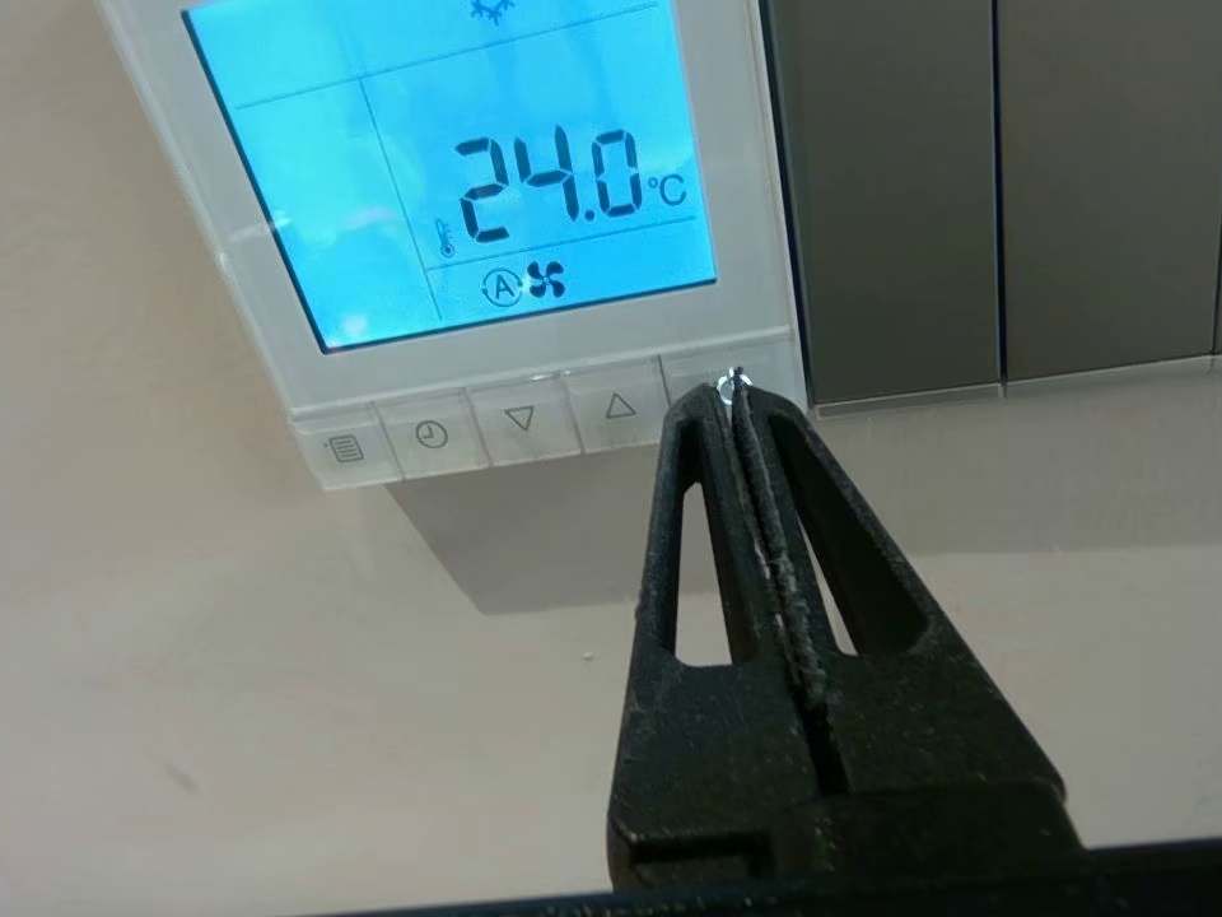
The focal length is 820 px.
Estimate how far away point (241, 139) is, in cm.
11.3
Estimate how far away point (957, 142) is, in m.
0.107
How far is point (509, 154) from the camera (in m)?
0.112
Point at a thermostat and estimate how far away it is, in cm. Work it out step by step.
Position in the image: (476, 170)
Endpoints: (211, 245), (778, 177)
Size in the image = sqrt((778 - 211)**2 + (245 - 177)**2) = 571 px
Physical size ~ 8.3 cm
Depth = focal length * physical size / size in the image = 820 * 8.3 / 571 = 11.9 cm
